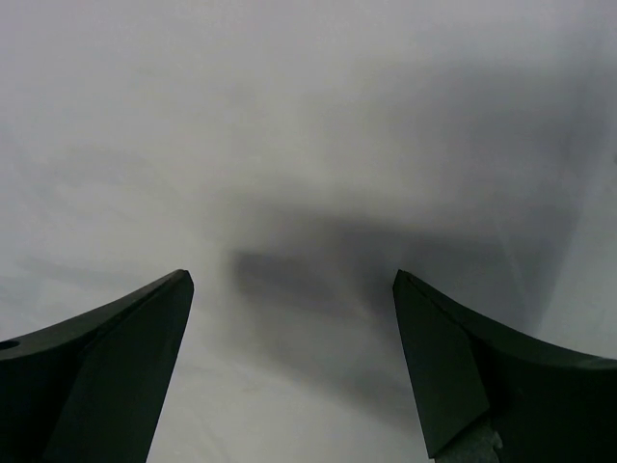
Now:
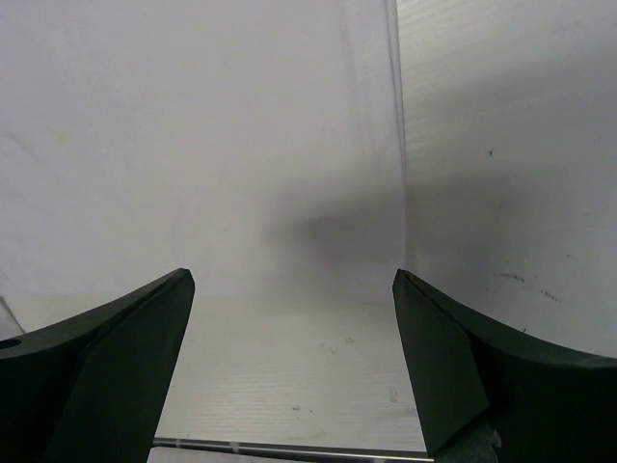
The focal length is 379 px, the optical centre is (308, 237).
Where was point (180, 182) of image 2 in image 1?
out of view
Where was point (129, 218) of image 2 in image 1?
out of view
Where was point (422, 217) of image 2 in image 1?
out of view
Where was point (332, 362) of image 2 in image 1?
out of view
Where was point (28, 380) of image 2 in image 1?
on the gripper
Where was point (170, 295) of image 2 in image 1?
on the gripper
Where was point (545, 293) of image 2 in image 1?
out of view
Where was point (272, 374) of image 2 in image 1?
out of view
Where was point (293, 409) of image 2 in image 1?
out of view
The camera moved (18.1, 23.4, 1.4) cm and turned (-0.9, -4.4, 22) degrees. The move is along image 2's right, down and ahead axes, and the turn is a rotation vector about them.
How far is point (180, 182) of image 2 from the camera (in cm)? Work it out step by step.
Same point in image 1: out of view, so can't triangulate
Depth by eye: about 22.1 cm
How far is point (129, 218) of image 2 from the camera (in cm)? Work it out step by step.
Same point in image 1: out of view, so can't triangulate
Depth by eye: about 24.4 cm
